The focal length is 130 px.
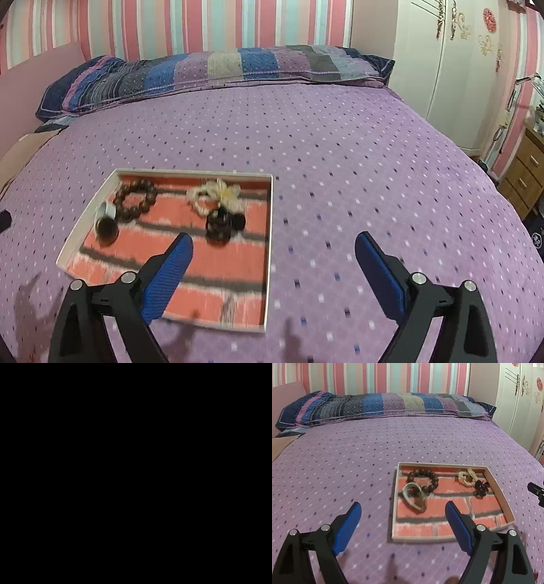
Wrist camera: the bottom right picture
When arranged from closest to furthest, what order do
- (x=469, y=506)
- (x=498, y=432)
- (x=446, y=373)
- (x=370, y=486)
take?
1. (x=469, y=506)
2. (x=370, y=486)
3. (x=498, y=432)
4. (x=446, y=373)

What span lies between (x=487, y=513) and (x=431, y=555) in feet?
0.663

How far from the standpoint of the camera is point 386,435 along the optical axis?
0.635 metres

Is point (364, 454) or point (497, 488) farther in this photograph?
point (364, 454)

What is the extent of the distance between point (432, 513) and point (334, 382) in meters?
1.752

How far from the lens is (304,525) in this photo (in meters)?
0.227

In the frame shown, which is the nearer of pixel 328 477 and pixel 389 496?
pixel 389 496

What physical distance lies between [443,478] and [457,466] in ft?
0.230

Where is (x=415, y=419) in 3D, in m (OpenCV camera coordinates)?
(0.058, -0.393, 0.852)

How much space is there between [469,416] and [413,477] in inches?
39.44

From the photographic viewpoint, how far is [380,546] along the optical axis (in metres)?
0.231

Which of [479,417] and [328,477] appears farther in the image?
[479,417]

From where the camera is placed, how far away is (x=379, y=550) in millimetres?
223

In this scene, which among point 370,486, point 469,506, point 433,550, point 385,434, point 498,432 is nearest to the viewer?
point 433,550

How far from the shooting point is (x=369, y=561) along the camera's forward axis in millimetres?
201

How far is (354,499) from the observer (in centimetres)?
32.0

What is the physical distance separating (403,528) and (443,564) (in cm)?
12.7

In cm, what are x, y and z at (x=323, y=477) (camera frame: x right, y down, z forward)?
(-30.0, 1.7, 37.3)

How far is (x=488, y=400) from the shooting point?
1.022m

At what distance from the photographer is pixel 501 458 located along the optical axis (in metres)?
0.517

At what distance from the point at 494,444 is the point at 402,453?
0.595 meters

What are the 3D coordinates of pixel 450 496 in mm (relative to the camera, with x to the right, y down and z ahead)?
(123, 68, 344)

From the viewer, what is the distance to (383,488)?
358 millimetres
